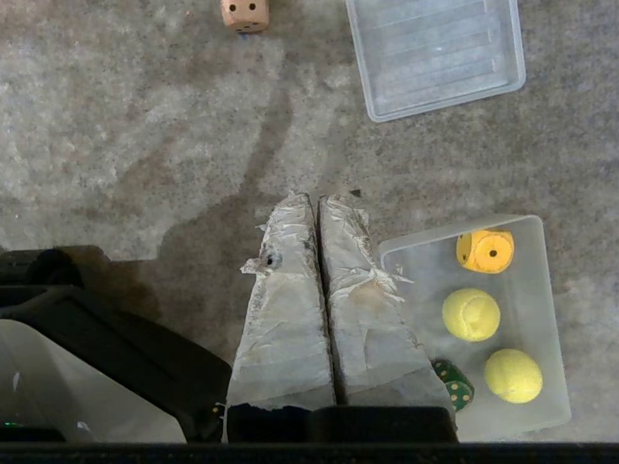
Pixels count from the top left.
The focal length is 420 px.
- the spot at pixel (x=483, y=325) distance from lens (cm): 51.0
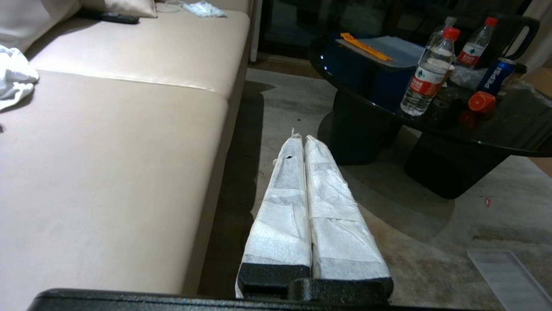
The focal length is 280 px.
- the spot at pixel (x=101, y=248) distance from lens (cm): 32.0
